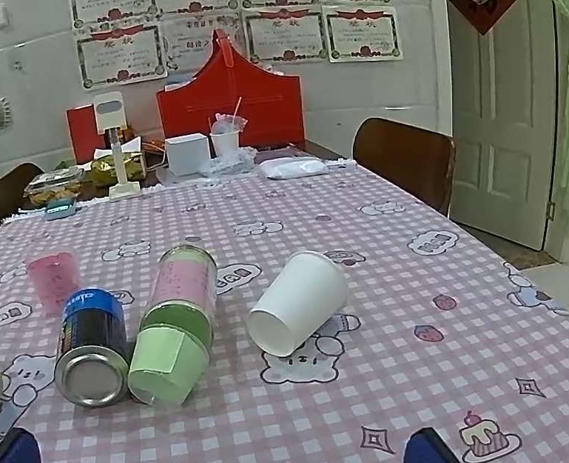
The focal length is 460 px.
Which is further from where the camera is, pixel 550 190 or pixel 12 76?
pixel 550 190

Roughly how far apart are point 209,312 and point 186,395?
86 millimetres

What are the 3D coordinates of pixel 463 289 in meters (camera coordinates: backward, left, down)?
(-0.512, -0.214, 0.062)

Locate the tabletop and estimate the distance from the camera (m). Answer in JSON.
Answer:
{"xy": [369, 444], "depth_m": 0.306}

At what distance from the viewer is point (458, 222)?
271.7cm

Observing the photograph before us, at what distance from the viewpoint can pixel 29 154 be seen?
4.457ft

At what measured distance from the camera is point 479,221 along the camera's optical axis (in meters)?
2.595

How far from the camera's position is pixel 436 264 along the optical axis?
1.892 ft

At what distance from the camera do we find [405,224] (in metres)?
0.706

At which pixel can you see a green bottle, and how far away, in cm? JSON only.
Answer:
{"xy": [177, 324], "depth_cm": 38.8}

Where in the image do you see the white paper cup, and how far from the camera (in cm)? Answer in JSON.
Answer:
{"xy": [298, 301], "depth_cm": 40.6}

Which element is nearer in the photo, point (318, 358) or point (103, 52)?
point (318, 358)

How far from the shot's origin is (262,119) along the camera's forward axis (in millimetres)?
1328

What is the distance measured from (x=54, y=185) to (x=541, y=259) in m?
2.342

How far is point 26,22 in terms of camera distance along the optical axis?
1.216m

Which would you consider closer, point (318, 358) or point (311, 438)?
point (311, 438)

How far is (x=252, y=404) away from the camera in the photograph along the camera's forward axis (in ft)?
1.161

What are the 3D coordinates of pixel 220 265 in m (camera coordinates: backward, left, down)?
(-0.606, 0.086, 0.045)

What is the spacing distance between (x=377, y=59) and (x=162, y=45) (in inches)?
29.64

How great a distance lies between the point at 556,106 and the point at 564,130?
0.127 m
